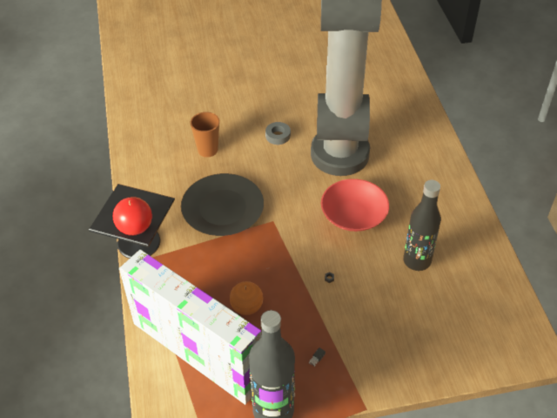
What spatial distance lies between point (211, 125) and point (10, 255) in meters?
1.336

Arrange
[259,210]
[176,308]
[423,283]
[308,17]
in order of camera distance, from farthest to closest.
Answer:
[308,17], [259,210], [423,283], [176,308]

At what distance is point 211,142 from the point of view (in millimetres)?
1843

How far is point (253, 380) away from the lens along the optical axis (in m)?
1.333

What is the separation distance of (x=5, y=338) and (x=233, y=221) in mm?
1270

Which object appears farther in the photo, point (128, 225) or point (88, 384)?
point (88, 384)

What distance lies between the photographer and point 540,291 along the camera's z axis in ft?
9.010

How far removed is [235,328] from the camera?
4.440 ft

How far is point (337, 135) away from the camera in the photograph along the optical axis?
5.779ft

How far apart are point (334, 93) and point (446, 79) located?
1916mm

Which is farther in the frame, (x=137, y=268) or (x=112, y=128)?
(x=112, y=128)

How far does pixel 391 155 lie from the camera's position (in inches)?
74.10

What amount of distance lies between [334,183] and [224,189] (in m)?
0.252

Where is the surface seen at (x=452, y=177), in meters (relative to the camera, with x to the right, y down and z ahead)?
(0.403, -0.073, 1.834)

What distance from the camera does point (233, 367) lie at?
138.8 centimetres

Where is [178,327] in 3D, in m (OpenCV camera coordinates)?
(-0.180, 0.215, 1.437)

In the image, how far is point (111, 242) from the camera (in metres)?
2.903
